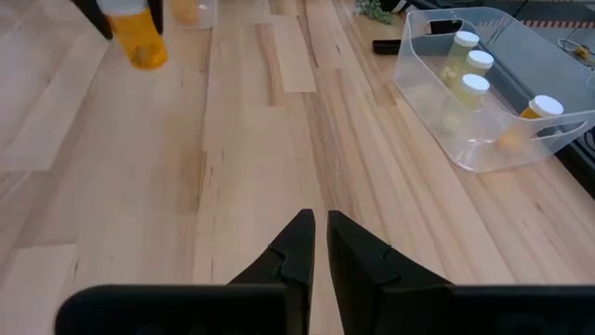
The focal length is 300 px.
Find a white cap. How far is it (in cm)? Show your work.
Pixel: (466, 38)
Edges: (455, 35), (477, 42)
Apparent span = √((477 − 455)² + (42 − 35)²) = 23 px
Real span ≈ 2.7 cm
Depth = focal length × real span / apparent span = 300 × 2.7 / 23 = 35.2 cm
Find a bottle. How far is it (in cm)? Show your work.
Pixel: (141, 47)
Edges: (118, 39), (151, 20)
Apparent span = √((151 − 118)² + (39 − 20)²) = 38 px
Real span ≈ 3.6 cm
Depth = focal length × real span / apparent span = 300 × 3.6 / 38 = 28.4 cm
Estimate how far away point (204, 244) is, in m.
0.244
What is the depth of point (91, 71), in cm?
37.3
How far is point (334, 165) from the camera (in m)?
0.306
